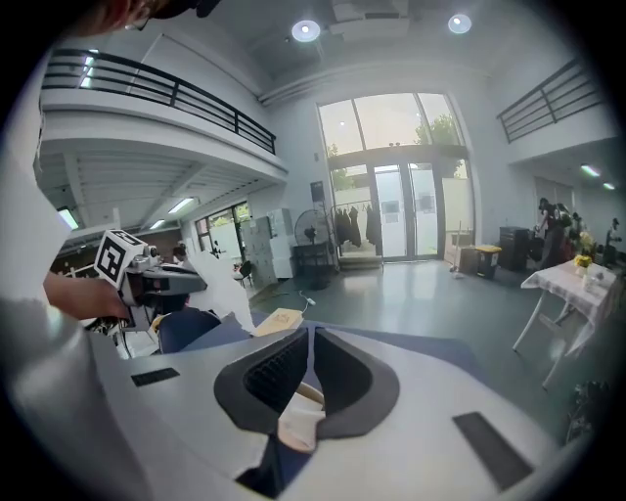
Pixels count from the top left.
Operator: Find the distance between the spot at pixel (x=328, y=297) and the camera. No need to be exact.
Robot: 236cm, roughly.
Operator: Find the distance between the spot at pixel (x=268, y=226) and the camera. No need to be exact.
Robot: 349cm, roughly.
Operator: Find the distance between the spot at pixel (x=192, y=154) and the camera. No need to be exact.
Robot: 137cm, roughly.
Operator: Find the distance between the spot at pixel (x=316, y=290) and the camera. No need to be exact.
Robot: 269cm, roughly.
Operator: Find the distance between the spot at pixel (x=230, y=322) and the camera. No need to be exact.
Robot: 75cm, roughly.
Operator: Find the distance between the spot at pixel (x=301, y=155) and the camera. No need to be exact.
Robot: 313cm, roughly.
